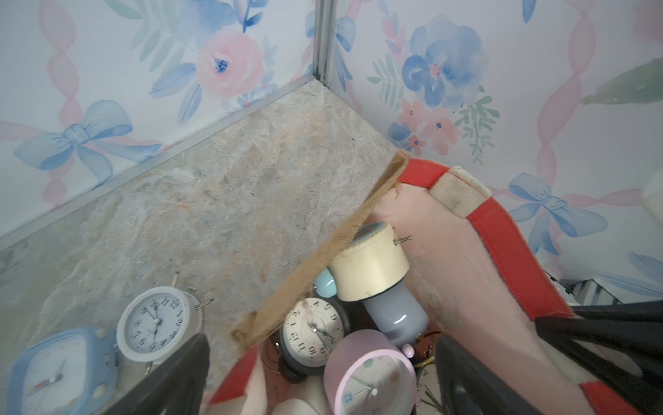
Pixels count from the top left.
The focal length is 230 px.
**Question:** Which way is the white round clock at (x=162, y=319), left or right of the gripper jaws? Reply in plain English.
**Answer:** To reach the white round clock at (x=162, y=319), the hand has to go left.

**Question:** Does aligning the hand with the alarm clock at (x=369, y=379) involve moving right?
**Answer:** yes

**Question:** What is the depth value of the alarm clock at (x=369, y=379), in inches? Reply in plain English.
**Answer:** Looking through the camera, the alarm clock at (x=369, y=379) is about 8.7 inches away.

**Question:** how far is the alarm clock at (x=369, y=379) off the gripper line vertically in the hand cam
Report lengths in inches. Reply in plain English.
**Answer:** In the eye-in-hand camera, the up/down gap between the gripper's aim and the alarm clock at (x=369, y=379) is 5.8 inches down.

**Question:** how far forward along the gripper's pointing direction is the white round clock at (x=162, y=319) relative to the finger tips
Report lengths in inches. Reply in plain English.
**Answer:** To be level with the white round clock at (x=162, y=319), the gripper must still advance 5.7 inches.

